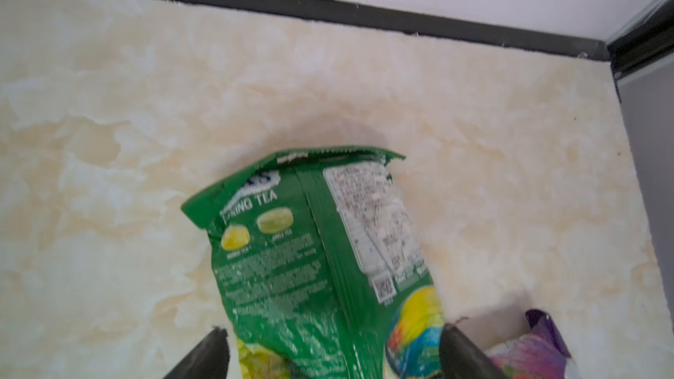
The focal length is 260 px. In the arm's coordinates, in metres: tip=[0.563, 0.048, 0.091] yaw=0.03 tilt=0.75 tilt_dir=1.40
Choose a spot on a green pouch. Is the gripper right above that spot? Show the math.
Green pouch: pixel (331, 299)
Spot straight below the gripper: (322, 325)
Gap right in the image ≈ 0.003 m
Gap up in the image ≈ 0.011 m
Image right, in the arm's axes = (cos(yaw), sin(yaw)) = (cos(0.03), sin(0.03)) = (1.000, 0.030)
Image up, in the arm's axes = (-sin(yaw), cos(yaw)) = (-0.030, 1.000)
Move = gap right × image right + gap up × image up = 0.003 × (1.000, 0.030) + 0.011 × (-0.030, 1.000) = (0.003, 0.011) m
Target = tip + move = (0.563, 0.048) + (0.003, 0.011) = (0.566, 0.059) m
Distance to move = √(0.003² + 0.011²) = 0.011 m
Lined up (within 0.02 m)? 0.011 < 0.02, so yes
